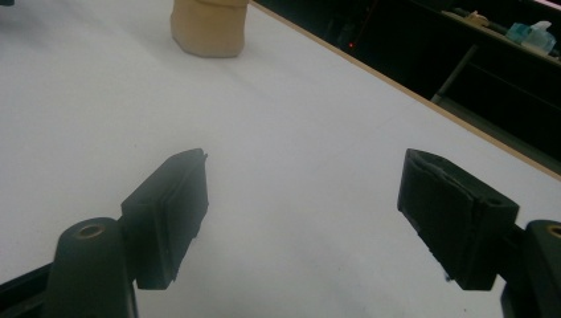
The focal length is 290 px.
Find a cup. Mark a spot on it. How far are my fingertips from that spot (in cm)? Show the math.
Where the fingertips would meet: pixel (302, 175), depth: about 11.2 cm
Cup: pixel (207, 27), depth: about 29.6 cm
Forward = object depth - fingertip depth = 29.6 - 11.2 = 18.4 cm
Right of the fingertips: about -8.4 cm
Down from the fingertips: about -14.2 cm
Distance = sqrt(forward^2 + right^2 + down^2) = sqrt(18.4^2 + (-8.4)^2 + (-14.2)^2) = 24.7 cm
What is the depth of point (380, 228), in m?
0.199
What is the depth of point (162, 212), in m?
0.068
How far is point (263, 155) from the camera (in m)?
0.221
